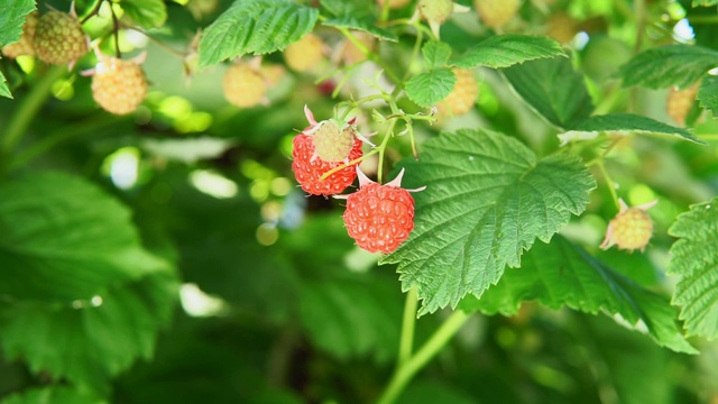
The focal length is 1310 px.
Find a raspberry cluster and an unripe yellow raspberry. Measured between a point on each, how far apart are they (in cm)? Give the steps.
Raspberry cluster: pixel (371, 198), depth ≈ 31.6 cm
Unripe yellow raspberry: pixel (118, 85), depth ≈ 35.0 cm
Difference across the image ≈ 7.4 cm
Depth difference = 35.0 − 31.6 = 3.4 cm
Straight-line distance = √(difference across the image² + depth difference²) = √(7.4² + 3.4²) = 8.1 cm
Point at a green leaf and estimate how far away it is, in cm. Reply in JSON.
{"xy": [581, 292], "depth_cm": 35.5}
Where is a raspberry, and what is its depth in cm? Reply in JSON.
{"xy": [320, 165], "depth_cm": 31.8}
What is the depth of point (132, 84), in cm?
35.0
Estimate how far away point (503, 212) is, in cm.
32.8
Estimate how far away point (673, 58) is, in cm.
35.3
